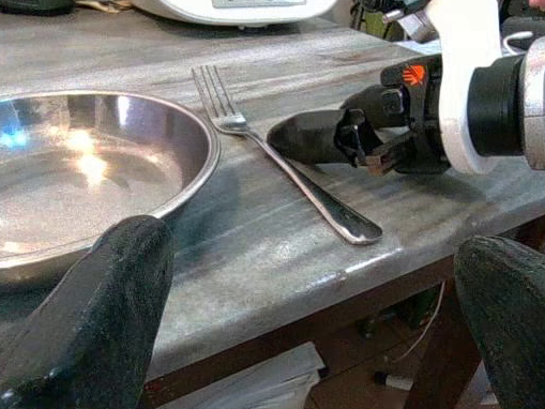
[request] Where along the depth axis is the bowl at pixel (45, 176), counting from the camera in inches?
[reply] 9.2
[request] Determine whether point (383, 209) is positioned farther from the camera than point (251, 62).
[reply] No
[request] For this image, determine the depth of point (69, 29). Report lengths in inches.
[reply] 20.4
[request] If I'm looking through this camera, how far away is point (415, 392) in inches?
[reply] 22.0
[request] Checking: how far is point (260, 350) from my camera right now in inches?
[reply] 7.1
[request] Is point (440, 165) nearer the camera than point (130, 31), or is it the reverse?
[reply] point (440, 165)
